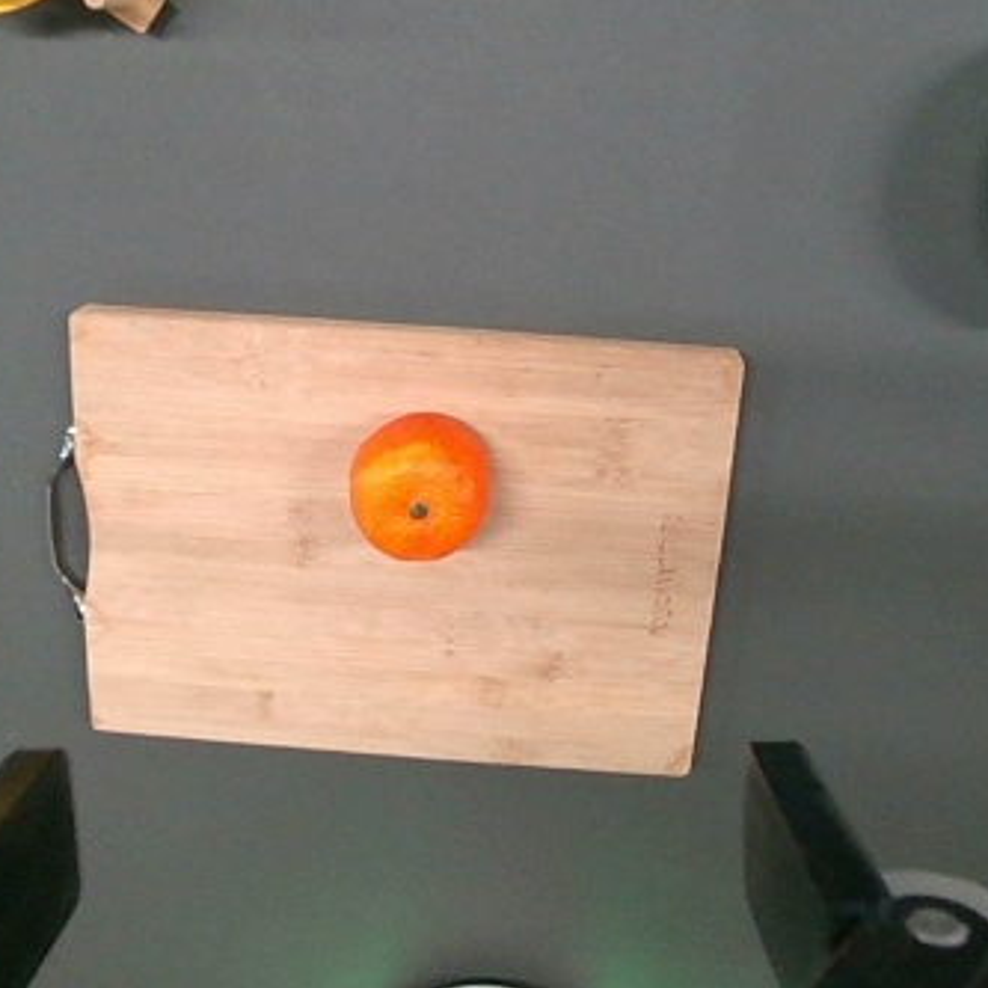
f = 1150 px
Please tell me the depth of the wooden cutting board seen at (244, 618) as seen from the camera.
Options: 12.6 inches | 23.8 inches
Answer: 23.8 inches
What depth does the camera see the orange seen at (422, 464) at?
Options: 20.5 inches | 39.7 inches | 5.5 inches | 10.6 inches
Answer: 20.5 inches
Edge to edge, how wide is the wooden cutting board seen at (244, 618)?
Options: 12.6 inches | 4.4 inches | 7.4 inches
Answer: 12.6 inches
With the gripper opened to 5 inches, will the orange seen at (422, 464) fit between the fingers?
Options: Yes | No
Answer: Yes
